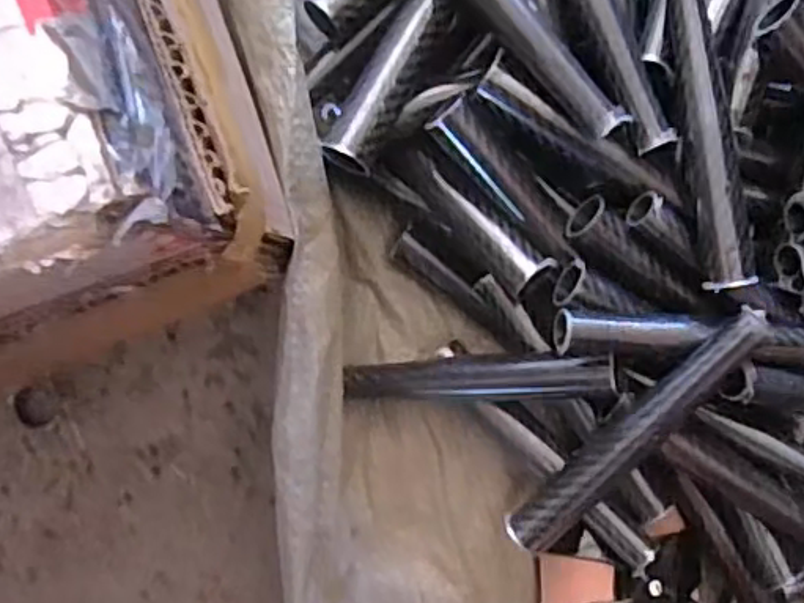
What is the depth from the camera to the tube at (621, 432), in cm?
41.2
